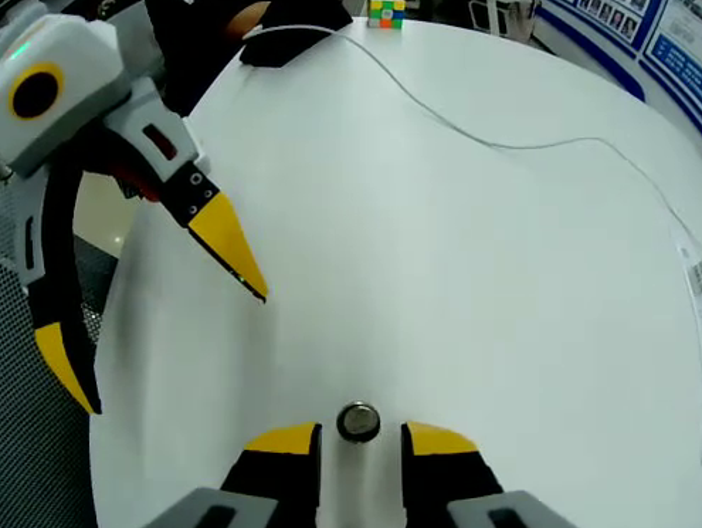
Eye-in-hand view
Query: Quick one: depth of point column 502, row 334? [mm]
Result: 159
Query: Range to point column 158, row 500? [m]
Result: 0.111
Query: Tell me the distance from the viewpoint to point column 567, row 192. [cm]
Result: 21.3
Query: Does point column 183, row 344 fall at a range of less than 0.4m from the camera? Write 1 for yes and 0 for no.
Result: 1
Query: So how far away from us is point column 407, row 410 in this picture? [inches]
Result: 5.6
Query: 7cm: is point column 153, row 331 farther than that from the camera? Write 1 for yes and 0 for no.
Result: 1
